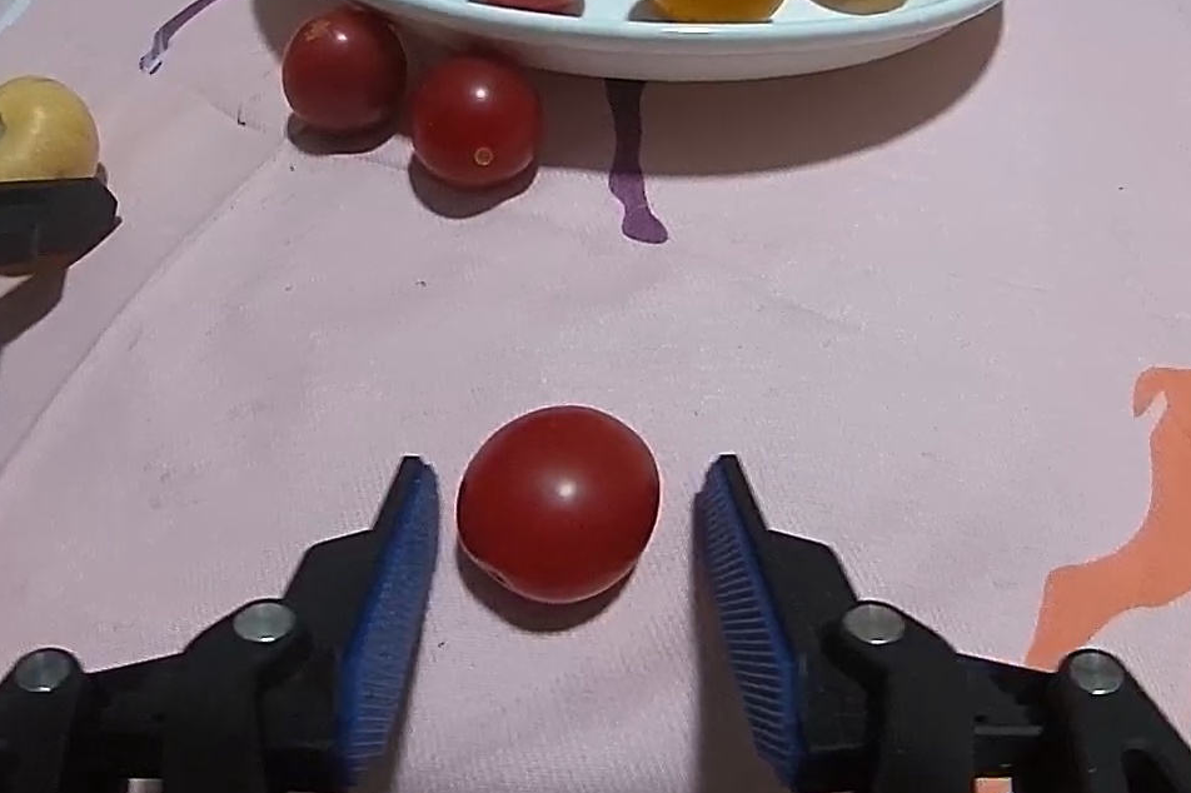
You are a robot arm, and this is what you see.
The red cherry tomato seen at (557, 500) measures 0.028 metres across.
Of the red cherry tomato seen at (557, 500) and the plate, the camera is farther from the plate.
